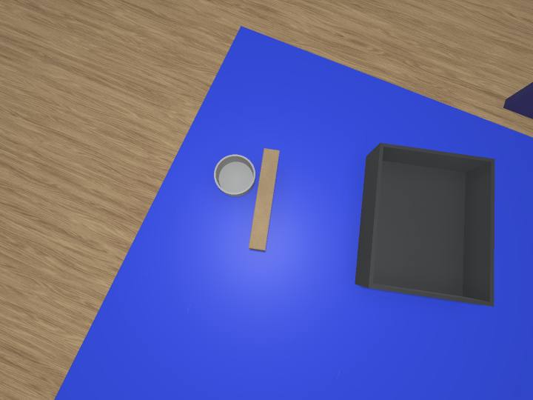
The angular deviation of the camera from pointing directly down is 11°.
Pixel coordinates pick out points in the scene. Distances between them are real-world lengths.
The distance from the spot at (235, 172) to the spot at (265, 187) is 9.8 centimetres.
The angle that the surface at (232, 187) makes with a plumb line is 90°.
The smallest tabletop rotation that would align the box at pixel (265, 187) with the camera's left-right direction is 82°.
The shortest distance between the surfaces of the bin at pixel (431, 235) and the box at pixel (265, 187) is 17.1 centimetres.
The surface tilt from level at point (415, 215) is 0°.
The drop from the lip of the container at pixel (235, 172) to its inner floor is 2.9 centimetres.
